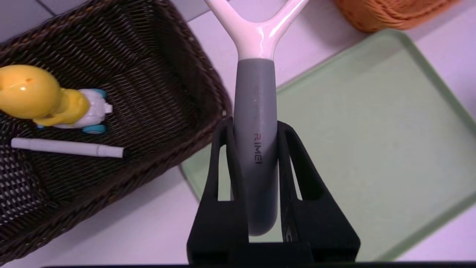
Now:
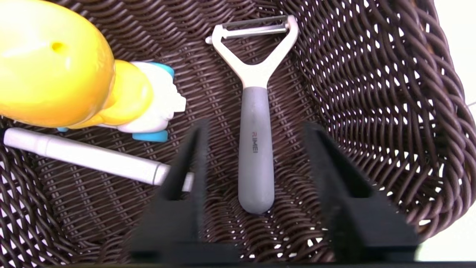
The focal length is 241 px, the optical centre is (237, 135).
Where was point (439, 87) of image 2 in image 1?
[203, 73]
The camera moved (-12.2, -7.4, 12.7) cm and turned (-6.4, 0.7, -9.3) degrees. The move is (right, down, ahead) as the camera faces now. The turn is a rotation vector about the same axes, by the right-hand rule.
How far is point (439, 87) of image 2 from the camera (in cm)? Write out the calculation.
Match in image 1: (203, 73)
Lens distortion: small
With the camera's turn undone = (203, 73) rotated by (6.4, -0.7, 9.3) degrees = (212, 38)
Parallax in x = 212 - 439 = -227 px
Pixels from centre = 212 - 237 = -25 px
Depth = (focal length · move right - pixels from centre · move ahead) / parallax = (241 · (-12.2) - (-25) · 12.7) / (-227) = (-2940.2 - (-317.5)) / (-227) = -2622.7 / (-227) = 11.6 cm
